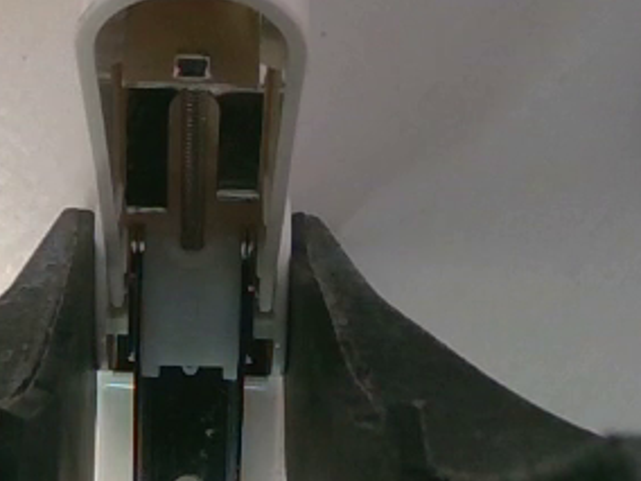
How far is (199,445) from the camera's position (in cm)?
11.9

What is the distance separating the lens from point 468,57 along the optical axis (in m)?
0.147

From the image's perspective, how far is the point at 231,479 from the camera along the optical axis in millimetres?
121

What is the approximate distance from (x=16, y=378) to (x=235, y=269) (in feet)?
0.123

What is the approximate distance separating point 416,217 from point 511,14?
3.4cm

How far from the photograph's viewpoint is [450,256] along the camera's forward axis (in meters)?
0.155

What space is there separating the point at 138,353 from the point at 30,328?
2.3cm

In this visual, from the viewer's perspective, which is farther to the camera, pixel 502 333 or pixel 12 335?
pixel 502 333

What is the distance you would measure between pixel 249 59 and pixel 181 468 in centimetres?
5.1

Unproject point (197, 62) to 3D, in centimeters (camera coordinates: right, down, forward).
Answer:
(-1.3, -1.8, 9.7)

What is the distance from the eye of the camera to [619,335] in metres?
0.159

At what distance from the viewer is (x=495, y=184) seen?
152mm

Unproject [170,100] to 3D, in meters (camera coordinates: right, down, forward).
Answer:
(-0.016, -0.015, 0.099)

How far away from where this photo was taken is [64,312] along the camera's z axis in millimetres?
101

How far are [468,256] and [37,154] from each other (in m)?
0.069

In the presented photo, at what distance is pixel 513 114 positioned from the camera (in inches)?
5.88

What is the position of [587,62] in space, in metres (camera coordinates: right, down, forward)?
(0.039, -0.027, 0.147)

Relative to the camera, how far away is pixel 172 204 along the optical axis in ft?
0.362
